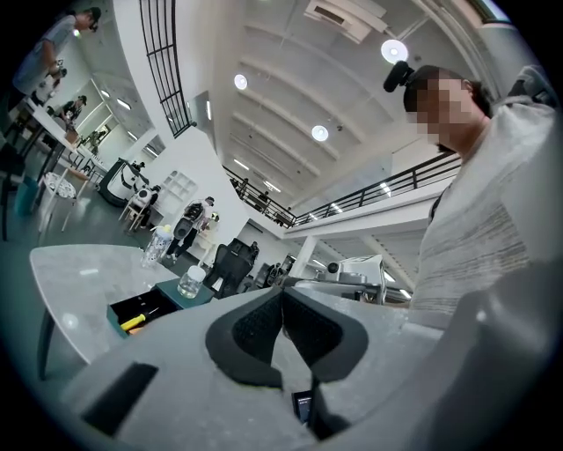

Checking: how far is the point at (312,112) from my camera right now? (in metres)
~3.64 m
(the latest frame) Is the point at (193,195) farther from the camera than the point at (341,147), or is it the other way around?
the point at (341,147)
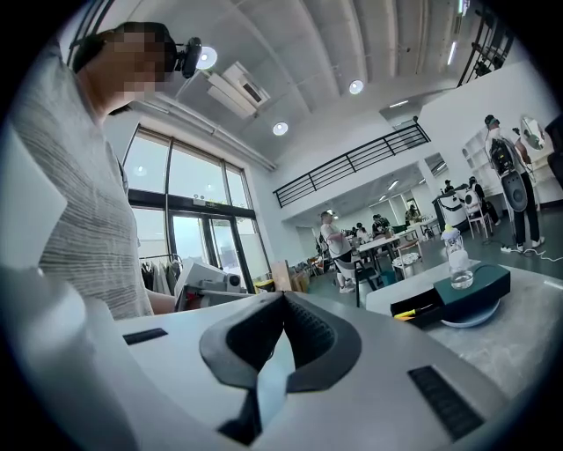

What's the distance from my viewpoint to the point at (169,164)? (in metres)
~2.07 m
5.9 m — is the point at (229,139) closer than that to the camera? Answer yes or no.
yes
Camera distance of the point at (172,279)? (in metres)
~1.35 m
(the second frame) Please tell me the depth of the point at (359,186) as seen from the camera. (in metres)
~3.73 m
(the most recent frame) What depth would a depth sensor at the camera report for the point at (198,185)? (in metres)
~2.68 m
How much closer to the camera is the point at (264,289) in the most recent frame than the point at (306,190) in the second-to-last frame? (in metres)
3.65 m
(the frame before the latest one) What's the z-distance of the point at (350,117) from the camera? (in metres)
~3.17 m
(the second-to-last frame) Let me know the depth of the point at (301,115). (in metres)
~3.90 m
